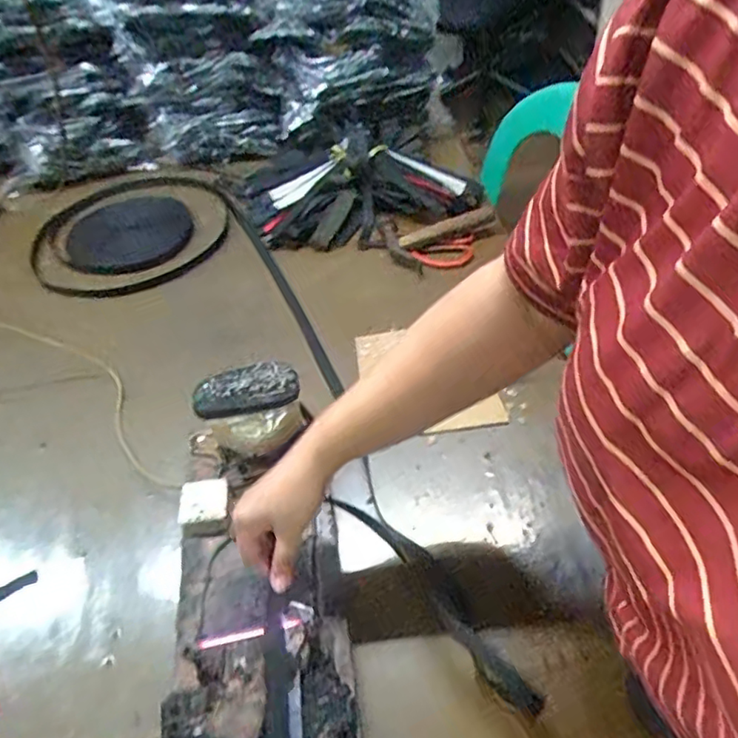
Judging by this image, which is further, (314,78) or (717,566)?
(314,78)

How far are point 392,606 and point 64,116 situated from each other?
37.20 inches

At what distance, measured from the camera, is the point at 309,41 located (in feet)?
3.062

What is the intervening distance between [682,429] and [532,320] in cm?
22.3

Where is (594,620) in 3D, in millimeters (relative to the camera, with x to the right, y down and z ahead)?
(196, 220, 506)

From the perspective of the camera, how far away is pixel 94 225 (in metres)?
0.978

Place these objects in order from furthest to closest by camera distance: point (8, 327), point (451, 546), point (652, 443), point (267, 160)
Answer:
point (267, 160)
point (8, 327)
point (451, 546)
point (652, 443)

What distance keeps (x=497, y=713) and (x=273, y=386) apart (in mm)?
341

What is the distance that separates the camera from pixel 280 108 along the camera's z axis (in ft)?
3.457

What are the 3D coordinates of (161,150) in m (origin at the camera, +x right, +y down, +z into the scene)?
(-0.378, -0.397, 1.082)

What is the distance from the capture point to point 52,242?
3.064 feet

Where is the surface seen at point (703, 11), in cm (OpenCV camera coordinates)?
(11.9, -12.7, 21.5)

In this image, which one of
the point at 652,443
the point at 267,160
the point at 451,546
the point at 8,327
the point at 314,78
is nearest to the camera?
the point at 652,443

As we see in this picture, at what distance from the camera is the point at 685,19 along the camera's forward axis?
0.220 metres

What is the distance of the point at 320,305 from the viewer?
3.102ft

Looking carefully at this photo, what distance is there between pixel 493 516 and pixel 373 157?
0.633 meters

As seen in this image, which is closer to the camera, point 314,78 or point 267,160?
point 314,78

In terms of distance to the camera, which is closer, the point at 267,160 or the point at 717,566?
the point at 717,566

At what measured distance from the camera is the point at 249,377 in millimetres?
569

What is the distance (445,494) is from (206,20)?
0.812 metres

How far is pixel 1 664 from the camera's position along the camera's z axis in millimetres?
510

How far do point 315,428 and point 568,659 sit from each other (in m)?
0.289

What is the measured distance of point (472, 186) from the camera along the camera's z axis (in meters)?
0.943
